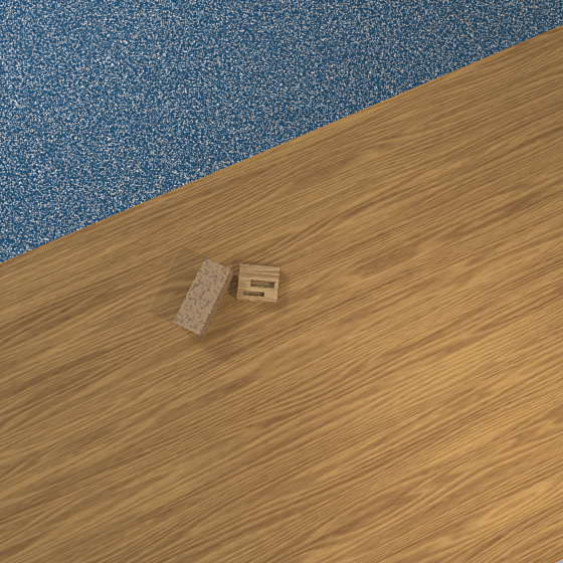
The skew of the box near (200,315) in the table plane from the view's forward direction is 24 degrees.
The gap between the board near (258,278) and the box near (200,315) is 10 millimetres.
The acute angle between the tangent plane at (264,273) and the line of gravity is 90 degrees.
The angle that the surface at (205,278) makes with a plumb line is 90 degrees.
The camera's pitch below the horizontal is 79 degrees.
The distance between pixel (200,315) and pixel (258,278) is 111 millimetres.
